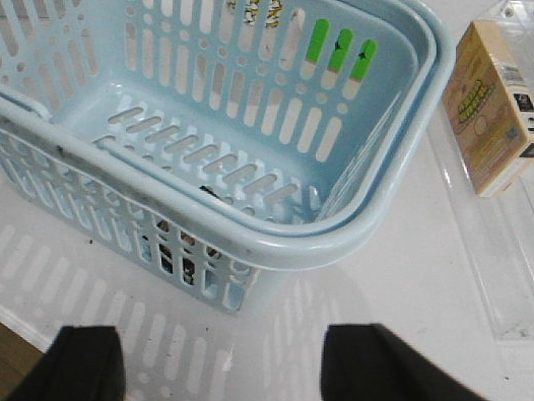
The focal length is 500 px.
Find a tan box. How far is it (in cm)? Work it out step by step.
Location: (494, 108)
Endpoints: (450, 120), (530, 92)
Span in pixels = sqrt((530 - 450)^2 + (120 - 92)^2) = 85 px
Actual span: about 8.5 cm
Depth = focal length * actual span / span in pixels = 500 * 8.5 / 85 = 50.0 cm
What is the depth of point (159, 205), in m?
0.24
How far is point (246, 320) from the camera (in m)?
0.41
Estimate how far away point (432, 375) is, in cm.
8.7
